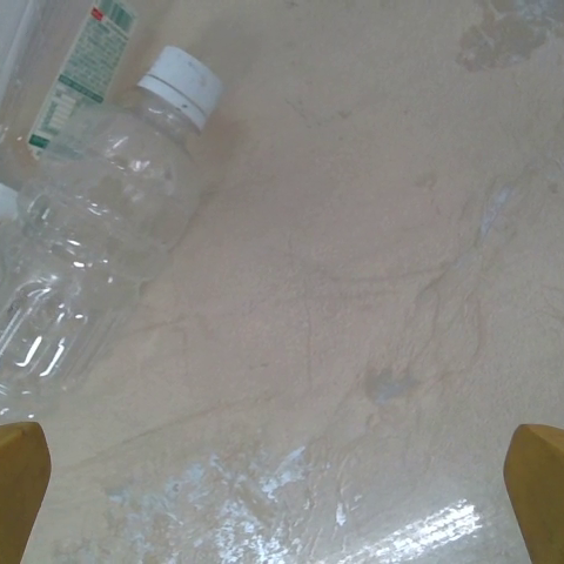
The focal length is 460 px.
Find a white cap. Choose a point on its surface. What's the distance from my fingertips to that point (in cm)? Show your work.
Where the fingertips would meet: pixel (276, 446), depth ≈ 9.4 cm
White cap: pixel (178, 76), depth ≈ 18.1 cm
Ahead = object depth − fingertip depth = 18.1 − 9.4 = 8.7 cm
Right of the fingertips ≈ -3.8 cm
Down from the fingertips ≈ -11.3 cm
Distance = √(ahead² + right² + down²) = √(8.7² + (-3.8)² + (-11.3)²) = 14.8 cm
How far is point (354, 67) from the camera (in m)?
0.22
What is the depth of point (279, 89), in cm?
22.4
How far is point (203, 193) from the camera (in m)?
0.23
